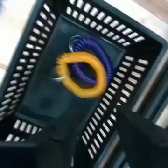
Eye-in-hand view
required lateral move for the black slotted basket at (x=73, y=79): left
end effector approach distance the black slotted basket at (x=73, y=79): 7.1 cm
